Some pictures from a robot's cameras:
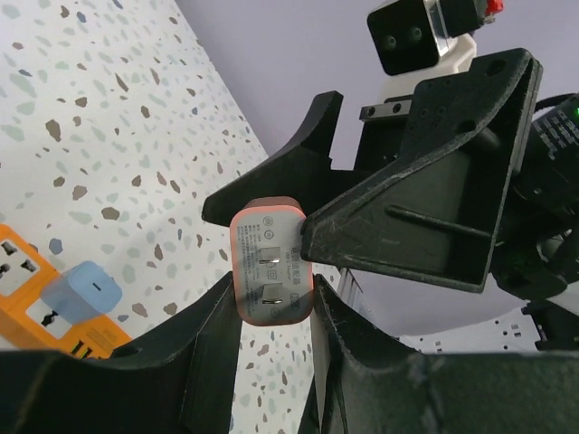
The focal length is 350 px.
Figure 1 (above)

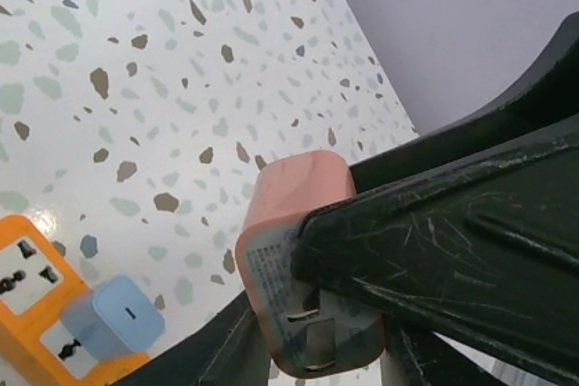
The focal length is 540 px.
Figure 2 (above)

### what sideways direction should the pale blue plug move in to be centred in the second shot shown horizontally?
right

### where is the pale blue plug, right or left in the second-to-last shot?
left

